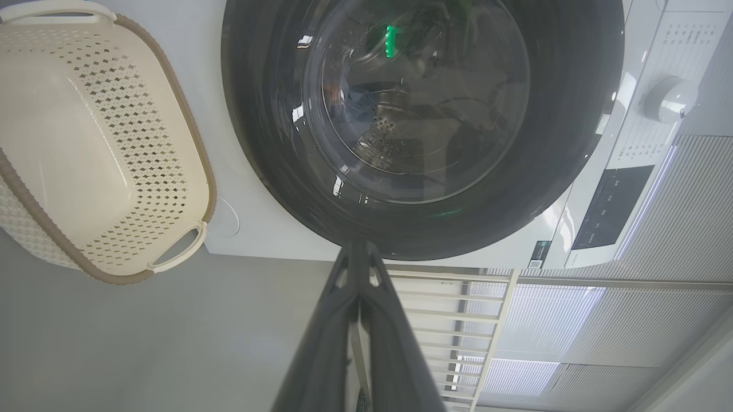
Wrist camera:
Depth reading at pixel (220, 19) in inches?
Approximately 13 in.
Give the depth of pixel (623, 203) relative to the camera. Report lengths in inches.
Maybe 16 in.
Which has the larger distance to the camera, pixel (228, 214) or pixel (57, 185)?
Pixel (228, 214), I'd say.
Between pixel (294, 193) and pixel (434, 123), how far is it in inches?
Roughly 9 in in a straight line.
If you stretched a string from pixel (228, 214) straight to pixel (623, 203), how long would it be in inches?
~25 in
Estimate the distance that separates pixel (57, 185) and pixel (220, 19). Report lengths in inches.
Estimated: 12 in.
